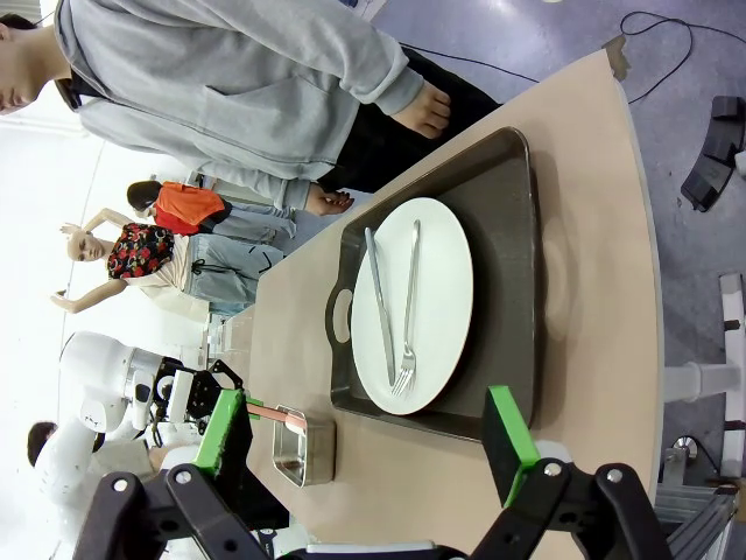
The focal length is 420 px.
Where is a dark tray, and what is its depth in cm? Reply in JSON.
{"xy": [485, 183], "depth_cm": 43.8}
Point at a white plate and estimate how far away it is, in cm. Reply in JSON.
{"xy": [444, 294], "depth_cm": 44.7}
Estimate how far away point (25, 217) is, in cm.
336.8
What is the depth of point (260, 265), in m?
1.973
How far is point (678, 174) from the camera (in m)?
0.942
